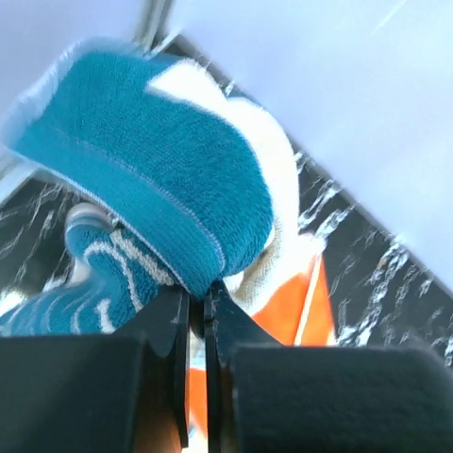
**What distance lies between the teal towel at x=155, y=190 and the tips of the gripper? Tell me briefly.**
The gap from the gripper tips to the teal towel at x=155, y=190 is around 5.1 cm.

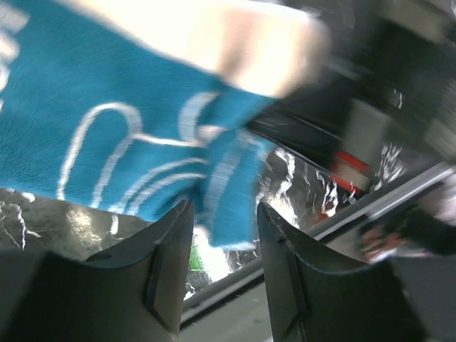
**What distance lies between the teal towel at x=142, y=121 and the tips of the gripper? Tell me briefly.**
The gap from the gripper tips to the teal towel at x=142, y=121 is around 11.8 cm.

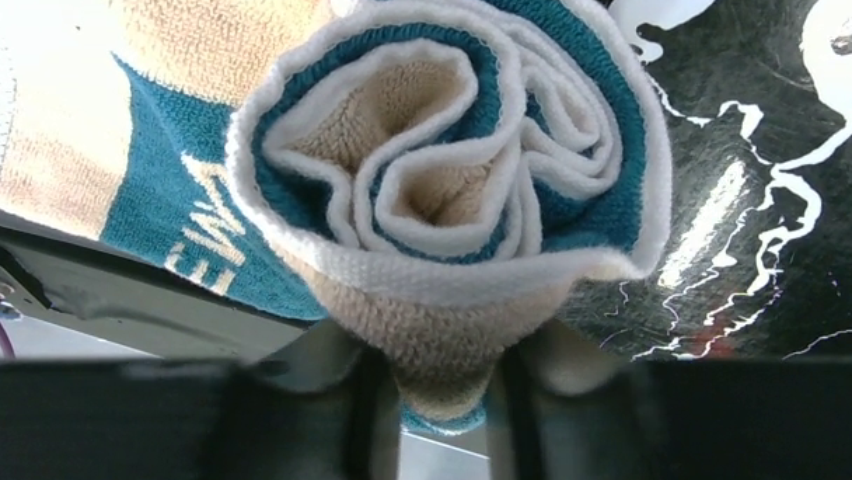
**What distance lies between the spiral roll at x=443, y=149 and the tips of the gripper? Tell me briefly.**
The gap from the gripper tips to the spiral roll at x=443, y=149 is around 6.6 cm.

